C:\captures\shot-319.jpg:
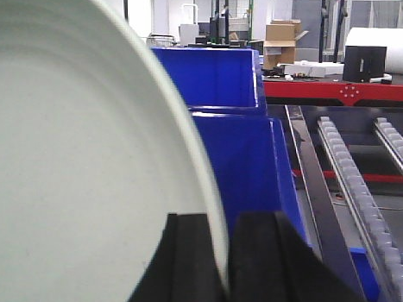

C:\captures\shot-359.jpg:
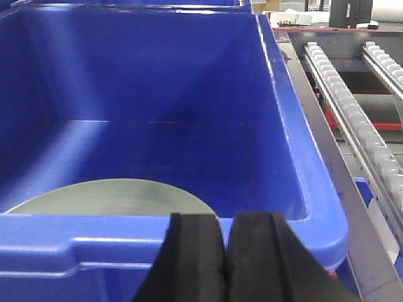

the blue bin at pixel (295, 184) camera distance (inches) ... 9.2
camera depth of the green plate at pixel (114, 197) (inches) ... 18.0
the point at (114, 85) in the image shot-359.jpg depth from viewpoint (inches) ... 24.9
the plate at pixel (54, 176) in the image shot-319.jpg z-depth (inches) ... 6.9
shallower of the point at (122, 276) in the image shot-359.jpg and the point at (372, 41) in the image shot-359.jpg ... point at (122, 276) in the image shot-359.jpg
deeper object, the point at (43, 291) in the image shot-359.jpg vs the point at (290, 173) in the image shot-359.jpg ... point at (290, 173) in the image shot-359.jpg
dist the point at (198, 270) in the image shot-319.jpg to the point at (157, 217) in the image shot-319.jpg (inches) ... 2.5
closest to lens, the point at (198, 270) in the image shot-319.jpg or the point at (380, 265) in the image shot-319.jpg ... point at (198, 270) in the image shot-319.jpg
